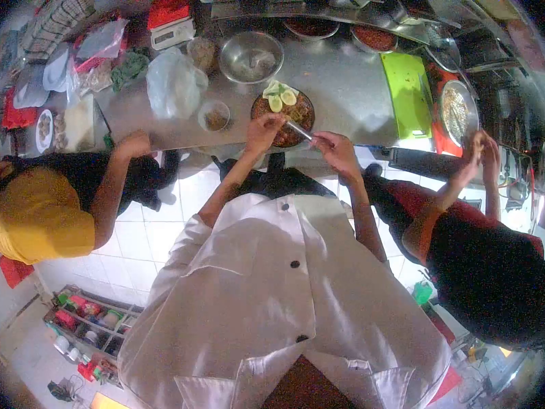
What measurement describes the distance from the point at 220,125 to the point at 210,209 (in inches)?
11.16

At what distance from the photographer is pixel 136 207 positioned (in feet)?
4.948

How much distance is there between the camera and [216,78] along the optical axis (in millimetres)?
516

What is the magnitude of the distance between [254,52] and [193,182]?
1128mm

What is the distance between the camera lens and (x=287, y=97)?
54.3 centimetres

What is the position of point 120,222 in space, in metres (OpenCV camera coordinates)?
(-1.350, 0.161, 1.510)

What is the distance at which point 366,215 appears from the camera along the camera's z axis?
40.6 centimetres

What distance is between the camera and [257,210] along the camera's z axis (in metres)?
0.363

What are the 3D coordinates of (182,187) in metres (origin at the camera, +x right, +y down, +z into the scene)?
(-0.678, -0.125, 1.479)

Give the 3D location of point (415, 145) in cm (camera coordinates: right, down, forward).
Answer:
(52.1, -21.6, 61.5)

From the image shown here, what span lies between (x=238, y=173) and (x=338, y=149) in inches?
8.87

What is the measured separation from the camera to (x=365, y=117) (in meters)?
0.590

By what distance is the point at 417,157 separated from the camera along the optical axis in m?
0.855

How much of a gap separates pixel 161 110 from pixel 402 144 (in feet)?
2.638

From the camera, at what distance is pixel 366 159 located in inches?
55.80

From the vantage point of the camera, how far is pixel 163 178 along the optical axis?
1399mm
